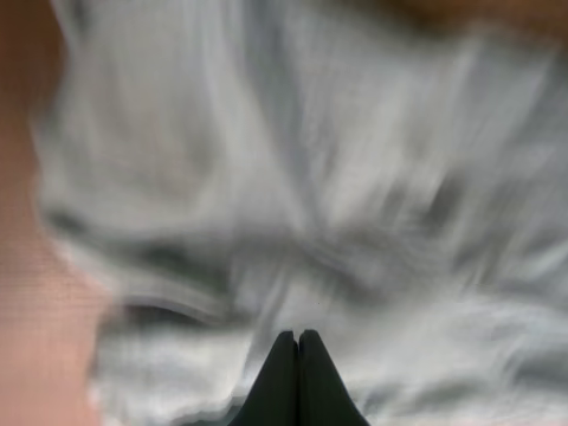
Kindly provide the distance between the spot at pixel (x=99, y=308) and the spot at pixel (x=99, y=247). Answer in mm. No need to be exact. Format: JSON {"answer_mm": 37}
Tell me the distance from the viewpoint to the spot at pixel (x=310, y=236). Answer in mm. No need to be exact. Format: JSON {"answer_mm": 156}
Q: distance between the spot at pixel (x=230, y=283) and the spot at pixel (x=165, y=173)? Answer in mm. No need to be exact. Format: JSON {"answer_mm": 56}
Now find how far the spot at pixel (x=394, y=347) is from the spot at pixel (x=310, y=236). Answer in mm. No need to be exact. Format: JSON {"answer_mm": 77}
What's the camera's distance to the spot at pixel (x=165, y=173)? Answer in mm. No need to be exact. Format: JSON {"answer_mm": 146}
